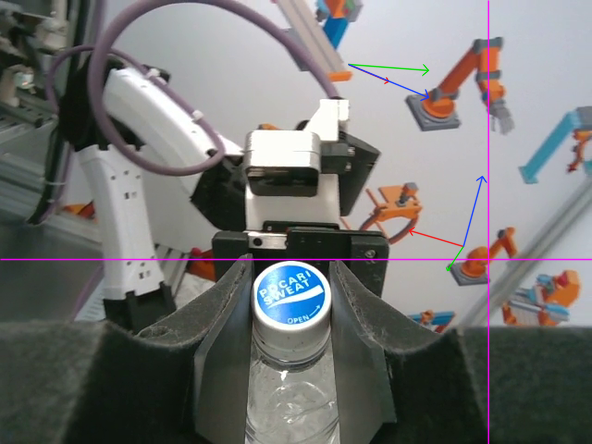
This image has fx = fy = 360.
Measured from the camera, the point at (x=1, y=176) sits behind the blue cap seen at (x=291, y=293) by 64 centimeters.
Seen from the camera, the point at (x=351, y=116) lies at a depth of 70 centimeters.
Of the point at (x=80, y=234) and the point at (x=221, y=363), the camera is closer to the point at (x=221, y=363).
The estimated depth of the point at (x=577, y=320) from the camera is 73 centimeters.
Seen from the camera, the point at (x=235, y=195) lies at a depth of 32 centimeters.
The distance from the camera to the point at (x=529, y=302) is 84 centimeters.
